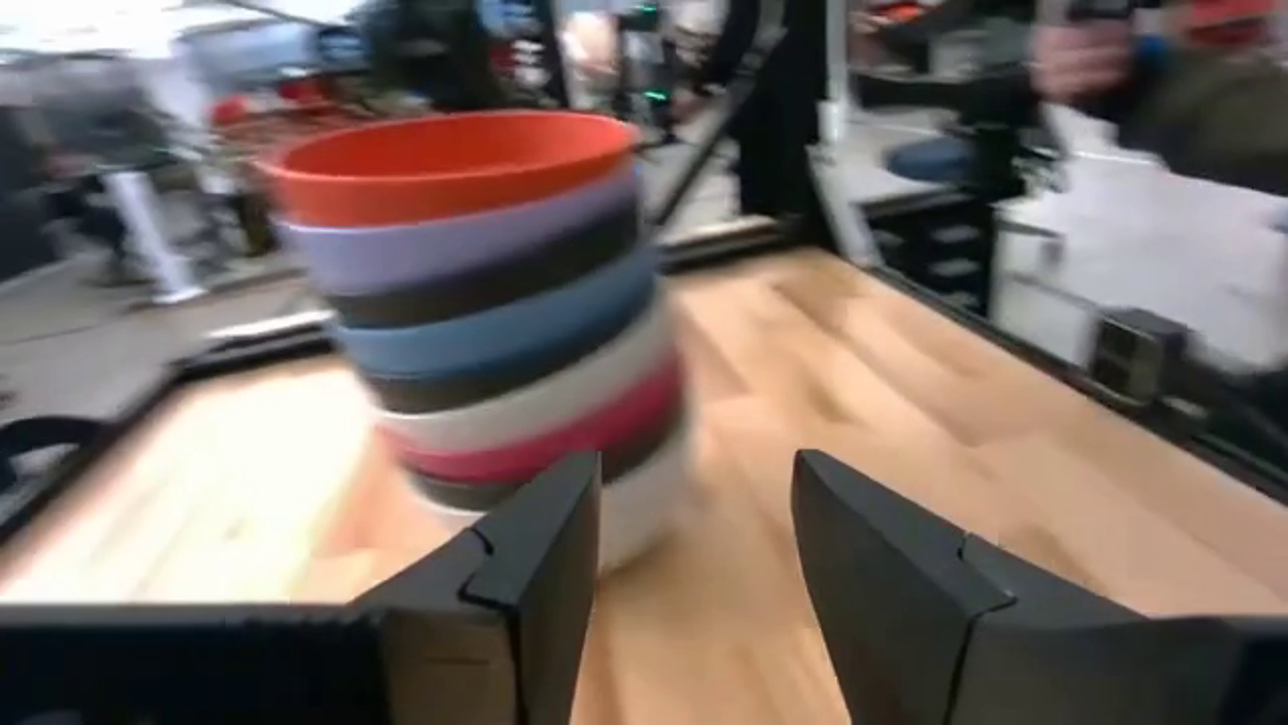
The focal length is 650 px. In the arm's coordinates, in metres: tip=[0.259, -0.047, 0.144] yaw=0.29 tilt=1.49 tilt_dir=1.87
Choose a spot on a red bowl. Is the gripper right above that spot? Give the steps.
Red bowl: at (461, 156)
Spot straight below the gripper: below the picture
Gap right in the picture ≈ -0.100 m
Gap up in the picture ≈ 0.254 m
Picture right, in the arm's axes = (cos(yaw), sin(yaw)) = (cos(0.29), sin(0.29)) = (0.958, 0.286)
Picture up, in the arm's axes = (-sin(yaw), cos(yaw)) = (-0.286, 0.958)
Move = gap right * picture right + gap up * picture up = -0.100 * (0.958, 0.286) + 0.254 * (-0.286, 0.958) = (-0.168, 0.215) m
New position = tip + move = (0.259, -0.047) + (-0.168, 0.215) = (0.091, 0.168) m
Distance to move = sqrt((-0.168)^2 + 0.215^2) = 0.273 m
Lined up (within 0.02 m)? 0.273 >= 0.02, so no
